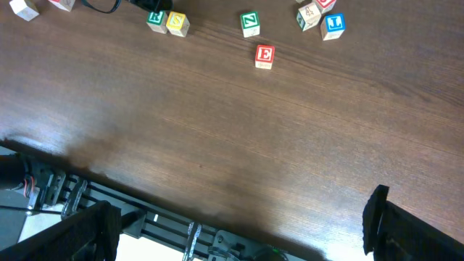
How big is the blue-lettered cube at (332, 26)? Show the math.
Actual size ≈ 4.0 cm
Opposite edges: (331, 14), (334, 38)
Apparent size = √((334 - 331)² + (38 - 14)²) = 24 px
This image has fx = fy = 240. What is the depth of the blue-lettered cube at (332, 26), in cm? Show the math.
Distance = focal length · actual size / apparent size = 240 · 4.0 / 24 = 40.0 cm
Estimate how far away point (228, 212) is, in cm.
42.0
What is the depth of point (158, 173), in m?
0.440
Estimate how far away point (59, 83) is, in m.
0.482
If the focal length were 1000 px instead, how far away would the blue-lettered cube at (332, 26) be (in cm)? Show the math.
Distance = focal length · actual size / apparent size = 1000 · 4.0 / 24 = 166.7 cm
